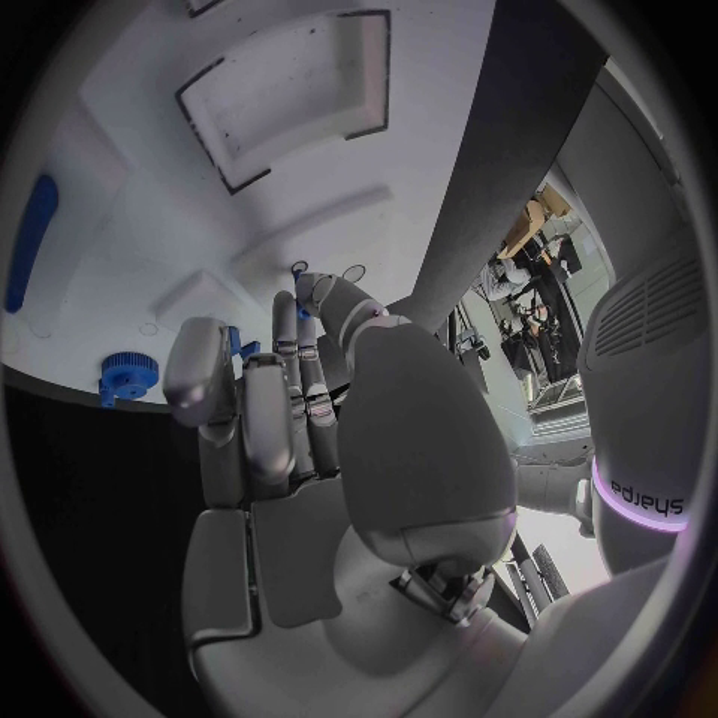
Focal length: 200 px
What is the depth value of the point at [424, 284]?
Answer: 266 millimetres.
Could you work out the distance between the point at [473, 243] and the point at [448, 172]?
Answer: 135 millimetres.
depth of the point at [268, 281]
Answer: 132 millimetres.
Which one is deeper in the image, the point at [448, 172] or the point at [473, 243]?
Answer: The point at [473, 243].
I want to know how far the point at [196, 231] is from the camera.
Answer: 78 millimetres.
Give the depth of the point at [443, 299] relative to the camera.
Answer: 351 millimetres.
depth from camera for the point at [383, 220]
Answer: 127 millimetres.
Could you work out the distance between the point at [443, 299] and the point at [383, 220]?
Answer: 269 millimetres.
